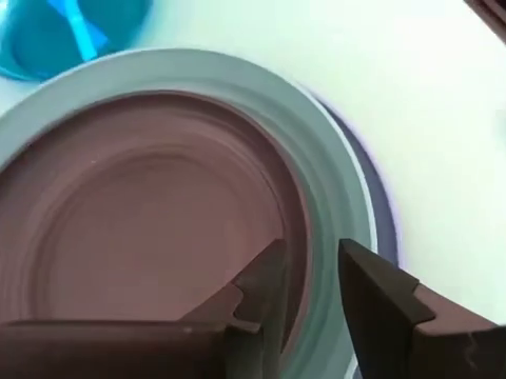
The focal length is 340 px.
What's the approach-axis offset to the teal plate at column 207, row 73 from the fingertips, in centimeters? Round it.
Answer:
12 centimeters
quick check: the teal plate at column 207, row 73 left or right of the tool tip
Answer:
left
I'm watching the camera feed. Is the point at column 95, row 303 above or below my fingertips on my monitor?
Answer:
below
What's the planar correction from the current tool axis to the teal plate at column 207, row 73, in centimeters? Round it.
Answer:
5 centimeters left, then 5 centimeters up
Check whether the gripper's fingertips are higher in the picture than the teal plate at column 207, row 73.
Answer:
no
